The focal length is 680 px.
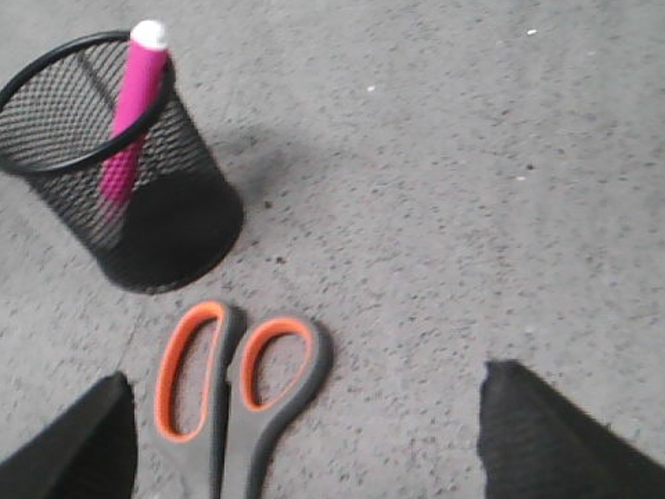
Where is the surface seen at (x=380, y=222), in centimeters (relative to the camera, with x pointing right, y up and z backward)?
(2.3, 1.3, -33.1)

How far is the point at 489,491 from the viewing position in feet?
0.373

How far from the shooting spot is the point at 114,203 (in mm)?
290

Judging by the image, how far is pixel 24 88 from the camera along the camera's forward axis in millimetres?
313

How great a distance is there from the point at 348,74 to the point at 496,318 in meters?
0.190

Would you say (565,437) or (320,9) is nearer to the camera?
(565,437)

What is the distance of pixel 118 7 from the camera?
20.50 inches

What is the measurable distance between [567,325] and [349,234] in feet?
0.355

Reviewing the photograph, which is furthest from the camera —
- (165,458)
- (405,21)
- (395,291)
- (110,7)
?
(110,7)

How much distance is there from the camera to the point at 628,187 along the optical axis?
307mm

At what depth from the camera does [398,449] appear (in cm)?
26.2

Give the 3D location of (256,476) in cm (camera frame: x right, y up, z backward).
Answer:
(-2.9, -8.8, -26.6)

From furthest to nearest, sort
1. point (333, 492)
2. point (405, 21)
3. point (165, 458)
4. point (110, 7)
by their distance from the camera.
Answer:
point (110, 7), point (405, 21), point (165, 458), point (333, 492)

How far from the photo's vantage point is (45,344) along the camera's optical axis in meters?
0.333

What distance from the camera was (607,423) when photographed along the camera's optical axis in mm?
249

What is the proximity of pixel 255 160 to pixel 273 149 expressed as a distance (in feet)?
0.040

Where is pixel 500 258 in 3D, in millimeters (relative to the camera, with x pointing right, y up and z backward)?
(74, -4, -301)

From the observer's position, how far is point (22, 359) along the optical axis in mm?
331

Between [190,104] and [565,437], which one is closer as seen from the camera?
[565,437]

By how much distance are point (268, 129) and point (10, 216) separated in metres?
0.162

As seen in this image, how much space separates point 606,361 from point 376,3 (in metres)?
0.283

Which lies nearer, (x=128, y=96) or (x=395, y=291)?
(x=128, y=96)

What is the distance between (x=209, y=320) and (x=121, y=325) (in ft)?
0.153
